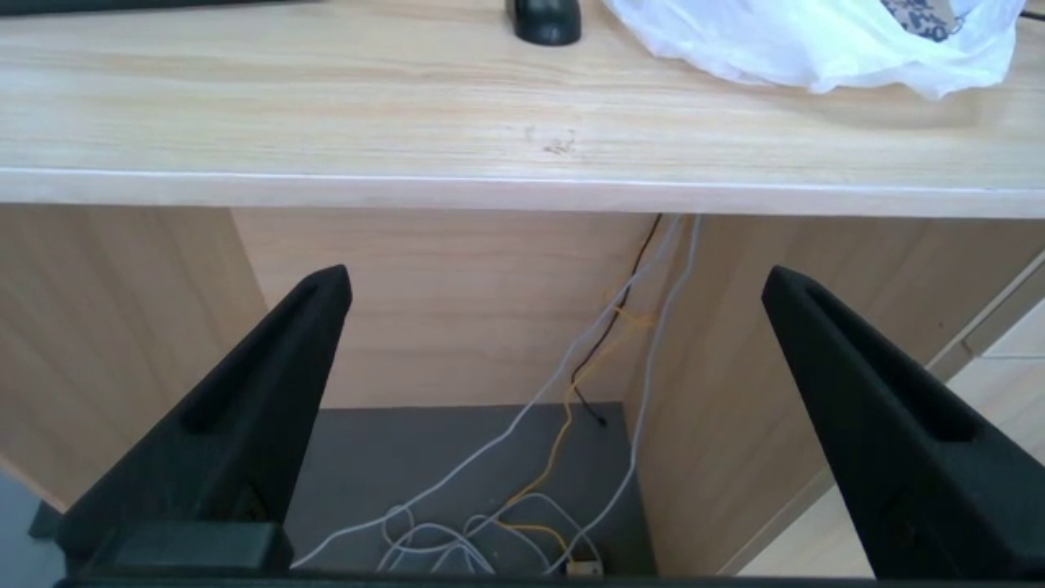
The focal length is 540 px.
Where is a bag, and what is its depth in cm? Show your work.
Location: (818, 46)
Edge pixels: (649, 49), (1013, 49)
Apparent size = 1013 - 649 = 364 px
Real size ~ 23.4 cm
Depth = focal length * real size / apparent size = 540 * 23.4 / 364 = 34.7 cm
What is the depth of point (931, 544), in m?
0.080
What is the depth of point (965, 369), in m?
0.443
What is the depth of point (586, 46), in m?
0.377
